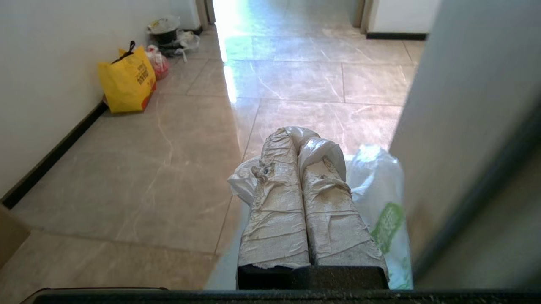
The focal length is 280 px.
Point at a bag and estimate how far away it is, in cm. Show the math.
Location: (127, 75)
Endpoints: (119, 49), (137, 111)
Apparent size = sqrt((137 - 119)^2 + (111 - 49)^2) = 65 px
True size: about 30.6 cm
Distance = focal length * true size / apparent size = 280 * 30.6 / 65 = 131.8 cm
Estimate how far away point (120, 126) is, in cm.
127.8
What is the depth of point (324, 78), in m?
1.52
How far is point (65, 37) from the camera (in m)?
1.14
